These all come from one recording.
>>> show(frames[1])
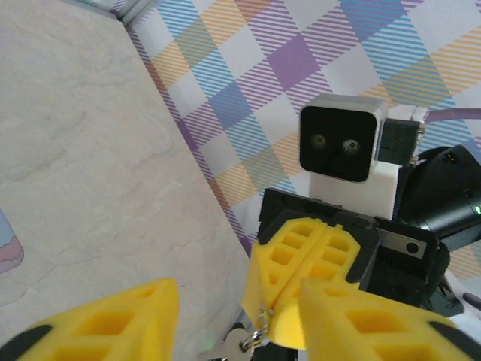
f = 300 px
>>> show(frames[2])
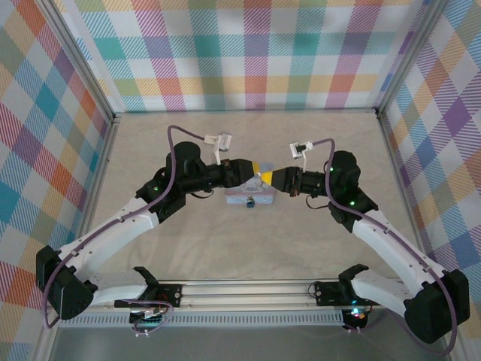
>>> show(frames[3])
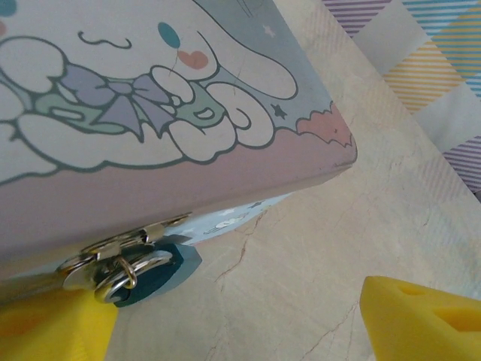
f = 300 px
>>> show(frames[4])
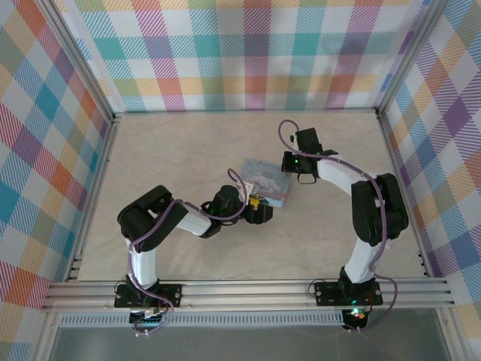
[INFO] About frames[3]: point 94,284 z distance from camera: 7.3 cm
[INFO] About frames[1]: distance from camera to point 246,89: 69.4 cm
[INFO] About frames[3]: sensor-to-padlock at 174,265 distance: 8.3 cm
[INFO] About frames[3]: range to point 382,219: 25.4 cm
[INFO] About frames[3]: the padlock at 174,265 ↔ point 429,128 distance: 57.7 cm
